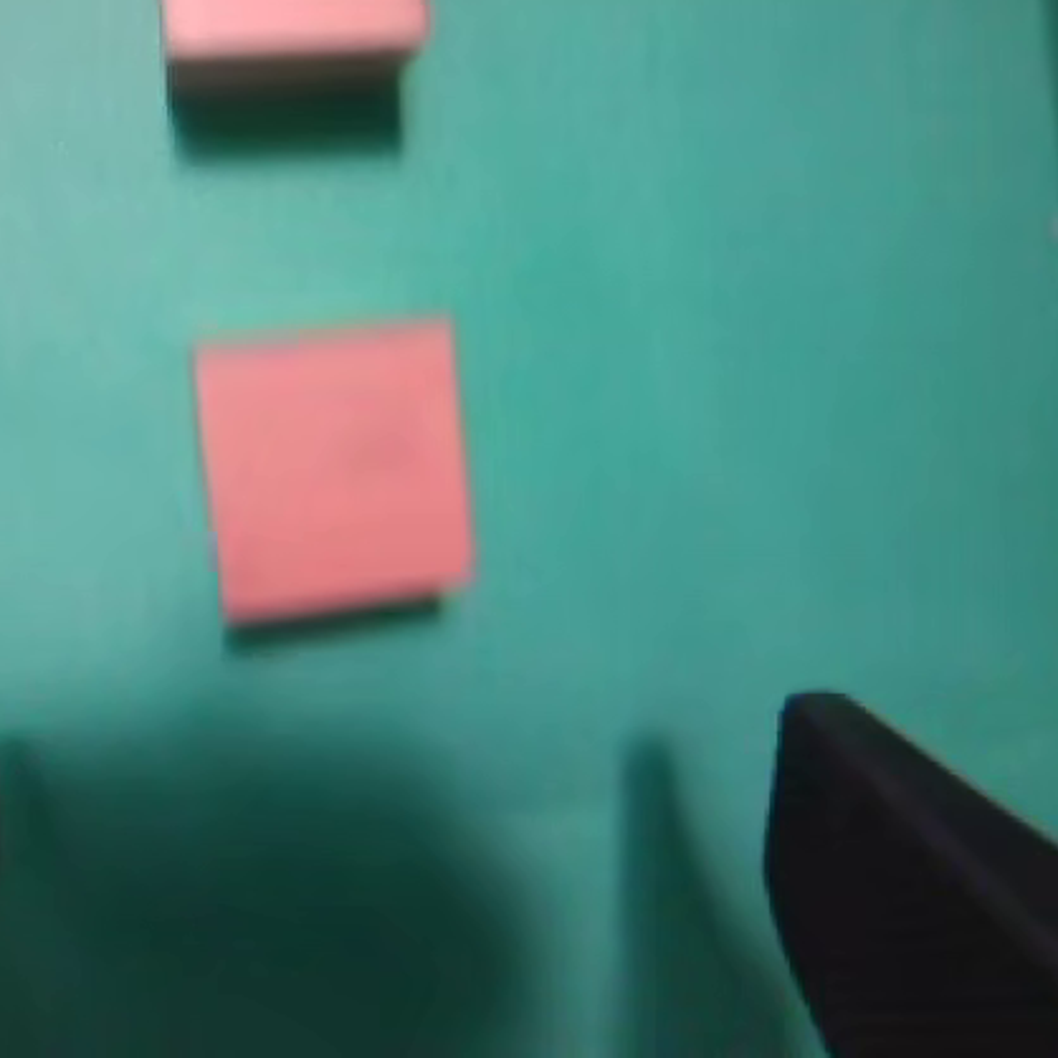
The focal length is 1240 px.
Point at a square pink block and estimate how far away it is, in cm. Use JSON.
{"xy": [332, 436], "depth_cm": 14.6}
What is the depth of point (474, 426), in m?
0.176
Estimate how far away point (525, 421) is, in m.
0.177
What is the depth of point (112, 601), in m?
0.170
